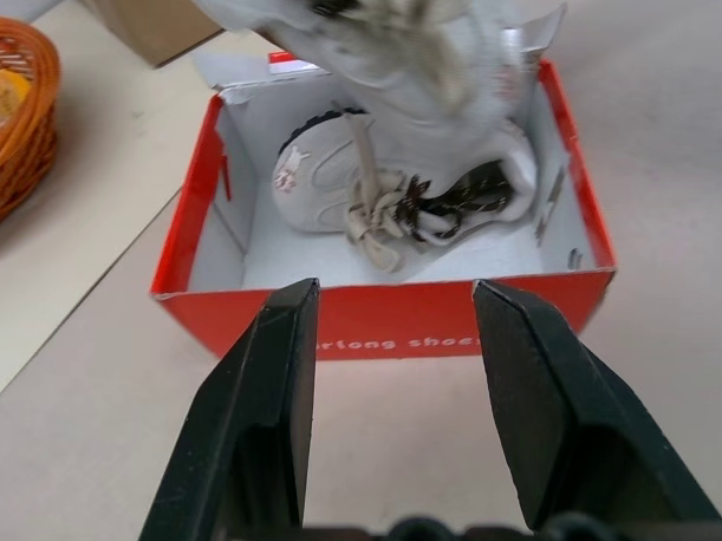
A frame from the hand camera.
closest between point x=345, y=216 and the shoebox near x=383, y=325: shoebox near x=383, y=325
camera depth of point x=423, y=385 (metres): 0.24
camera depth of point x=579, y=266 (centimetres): 21
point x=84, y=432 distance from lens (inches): 10
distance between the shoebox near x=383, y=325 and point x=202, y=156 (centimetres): 13
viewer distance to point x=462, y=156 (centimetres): 24
